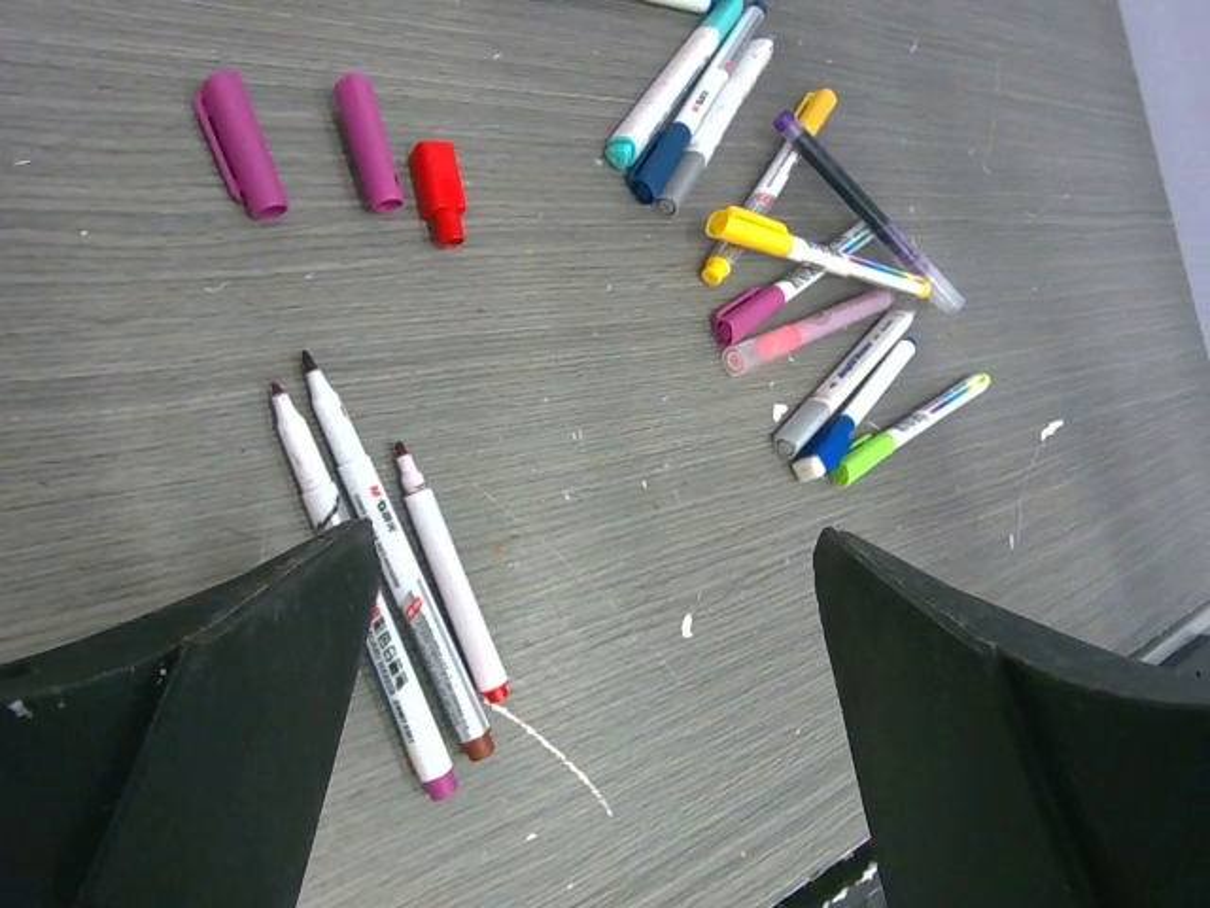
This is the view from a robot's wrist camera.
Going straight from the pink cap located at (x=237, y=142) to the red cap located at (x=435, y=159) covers 0.06 m.
